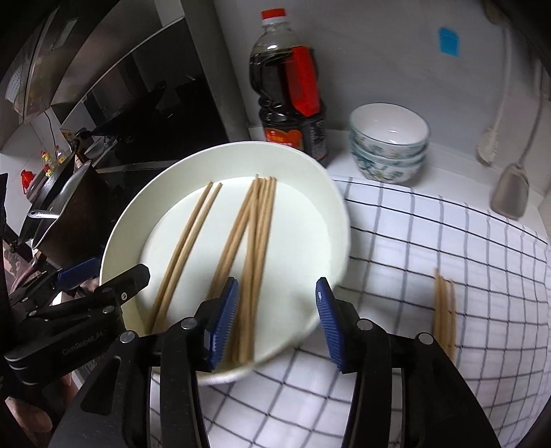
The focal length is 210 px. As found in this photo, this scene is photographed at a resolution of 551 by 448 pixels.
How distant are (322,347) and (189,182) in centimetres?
28.9

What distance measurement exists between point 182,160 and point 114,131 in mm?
381

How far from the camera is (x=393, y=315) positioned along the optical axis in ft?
0.613

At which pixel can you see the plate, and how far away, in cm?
(331, 214), 20.9 cm

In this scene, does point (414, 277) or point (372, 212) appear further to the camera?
point (372, 212)

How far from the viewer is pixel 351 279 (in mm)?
220

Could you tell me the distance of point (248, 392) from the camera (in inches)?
6.59

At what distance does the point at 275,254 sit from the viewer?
228 mm

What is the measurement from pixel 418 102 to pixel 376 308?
12.41 inches

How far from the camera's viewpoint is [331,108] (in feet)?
1.018

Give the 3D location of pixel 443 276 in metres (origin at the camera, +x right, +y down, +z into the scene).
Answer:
(0.200, 0.050, 0.194)

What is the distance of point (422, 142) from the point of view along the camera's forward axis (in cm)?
19.8

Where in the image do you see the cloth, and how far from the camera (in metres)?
(430,258), 0.210 metres

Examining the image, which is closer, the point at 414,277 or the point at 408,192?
the point at 414,277

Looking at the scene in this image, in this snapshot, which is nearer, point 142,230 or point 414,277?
point 414,277

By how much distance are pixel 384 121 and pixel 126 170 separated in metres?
0.673

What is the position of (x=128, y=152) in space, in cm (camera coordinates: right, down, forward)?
(-42.7, -23.5, 46.4)

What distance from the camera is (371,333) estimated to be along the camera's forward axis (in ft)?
0.225

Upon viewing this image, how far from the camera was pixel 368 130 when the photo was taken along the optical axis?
0.773ft
